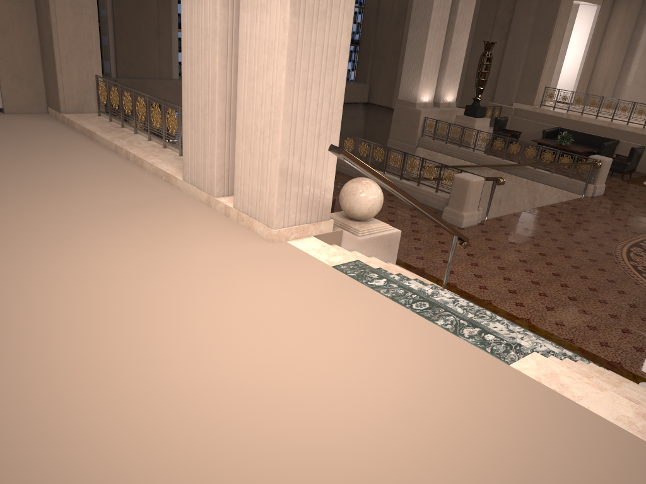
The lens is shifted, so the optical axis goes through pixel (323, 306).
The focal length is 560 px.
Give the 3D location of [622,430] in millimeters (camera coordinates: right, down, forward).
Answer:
(1715, 717, 3185)

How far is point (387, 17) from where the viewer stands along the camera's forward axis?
832 inches

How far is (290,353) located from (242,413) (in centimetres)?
67

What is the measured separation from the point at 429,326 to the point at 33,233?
345 cm

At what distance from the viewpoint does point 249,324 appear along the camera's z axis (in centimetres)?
381

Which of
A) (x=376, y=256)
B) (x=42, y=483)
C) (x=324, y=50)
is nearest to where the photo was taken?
(x=42, y=483)

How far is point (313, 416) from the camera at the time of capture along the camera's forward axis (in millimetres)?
3004

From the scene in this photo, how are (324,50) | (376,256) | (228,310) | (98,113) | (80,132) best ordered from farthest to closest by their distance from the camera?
(98,113) → (80,132) → (376,256) → (324,50) → (228,310)

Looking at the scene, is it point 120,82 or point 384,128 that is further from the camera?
point 384,128

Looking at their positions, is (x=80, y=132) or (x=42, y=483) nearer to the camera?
(x=42, y=483)

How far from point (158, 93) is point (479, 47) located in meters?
10.6

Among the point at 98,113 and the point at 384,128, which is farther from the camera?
the point at 384,128

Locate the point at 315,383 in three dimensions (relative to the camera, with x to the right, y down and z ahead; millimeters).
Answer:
(-47, 459, 3279)

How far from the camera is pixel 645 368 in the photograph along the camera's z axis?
578 centimetres

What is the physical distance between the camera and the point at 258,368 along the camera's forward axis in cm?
336

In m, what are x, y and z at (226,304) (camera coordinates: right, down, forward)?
(-0.70, -0.01, 4.04)

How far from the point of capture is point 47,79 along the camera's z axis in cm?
897

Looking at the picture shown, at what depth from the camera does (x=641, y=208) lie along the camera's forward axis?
11836mm

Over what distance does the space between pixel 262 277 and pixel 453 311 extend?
154cm

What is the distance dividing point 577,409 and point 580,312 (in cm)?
394

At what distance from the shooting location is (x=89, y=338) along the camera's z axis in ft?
11.3

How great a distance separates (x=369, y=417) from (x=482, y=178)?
7123mm

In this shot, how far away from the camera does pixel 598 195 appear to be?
12441mm
